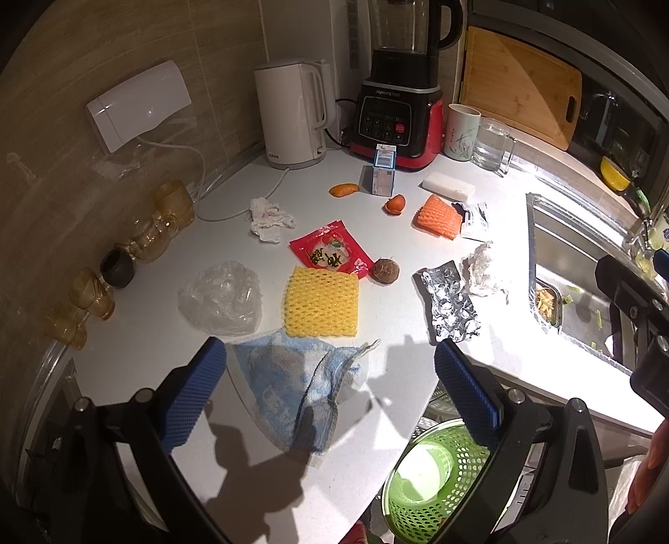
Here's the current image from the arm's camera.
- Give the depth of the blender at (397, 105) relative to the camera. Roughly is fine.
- 44cm
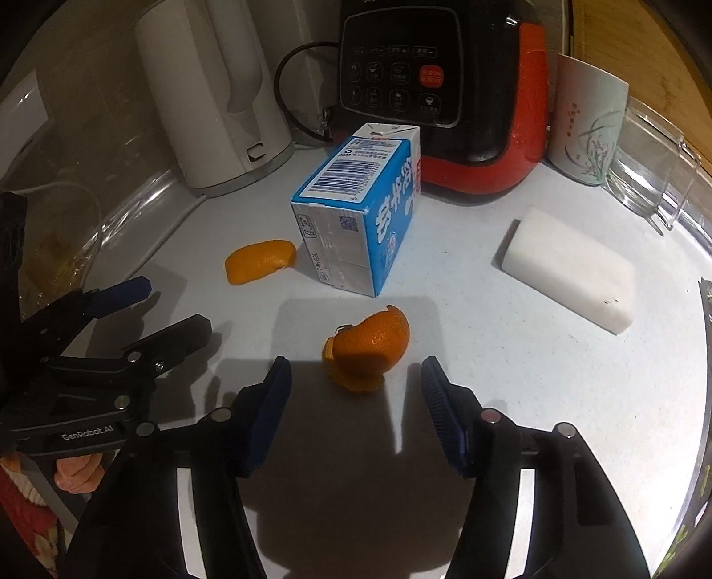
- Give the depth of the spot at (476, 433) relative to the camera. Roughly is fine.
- 7cm
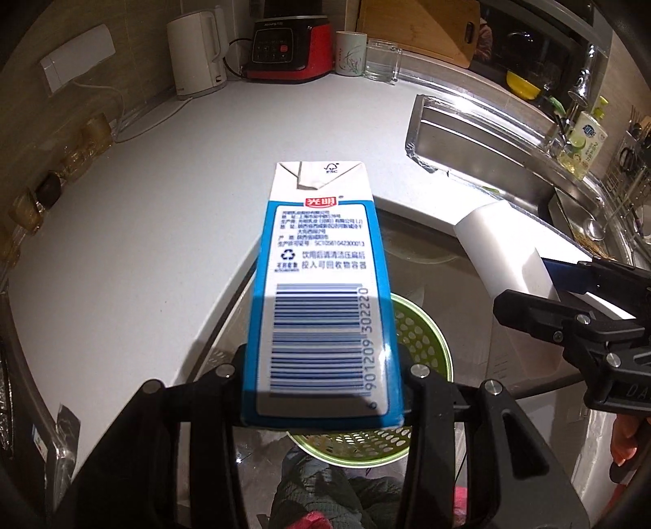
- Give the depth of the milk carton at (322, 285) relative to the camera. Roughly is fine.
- 7cm
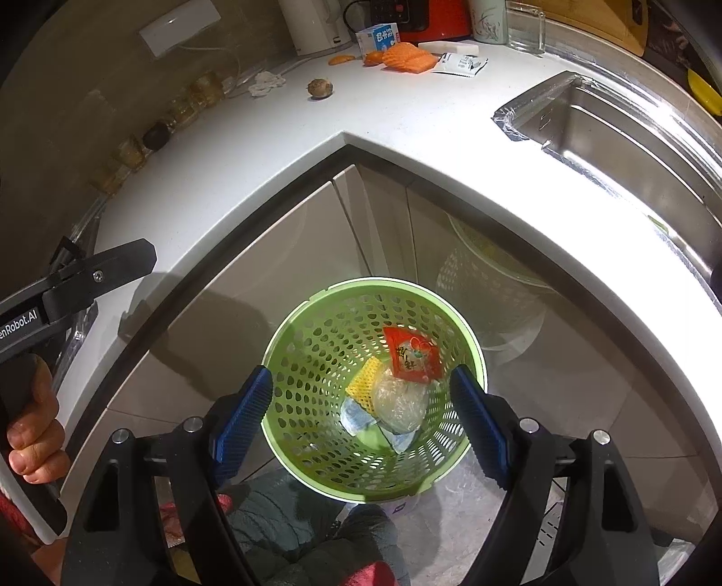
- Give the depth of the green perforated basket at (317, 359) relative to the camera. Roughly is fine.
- 42cm
